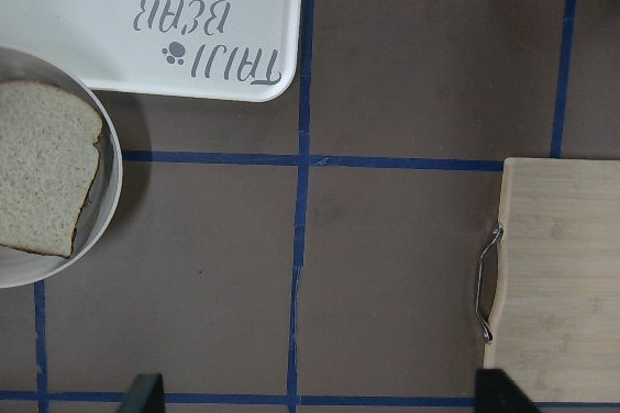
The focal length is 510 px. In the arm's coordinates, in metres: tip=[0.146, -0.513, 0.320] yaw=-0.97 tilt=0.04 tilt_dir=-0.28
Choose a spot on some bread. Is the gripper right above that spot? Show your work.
Bread: at (18, 174)
Where the gripper would land: (281, 231)
Error right in the picture: about -0.221 m
Error up in the picture: about 0.060 m
Picture right, in the arm's axes = (cos(yaw), sin(yaw)) = (cos(-0.97), sin(-0.97)) = (0.565, -0.825)
Picture up, in the arm's axes = (-sin(yaw), cos(yaw)) = (0.825, 0.565)
Move = error right * picture right + error up * picture up = -0.221 * (0.565, -0.825) + 0.060 * (0.825, 0.565) = (-0.075, 0.216) m
Target = tip + move = (0.146, -0.513) + (-0.075, 0.216) = (0.071, -0.297) m
Length of the move = sqrt((-0.075)^2 + 0.216^2) = 0.229 m
Lined up (within 0.02 m)? 0.229 >= 0.02, so no
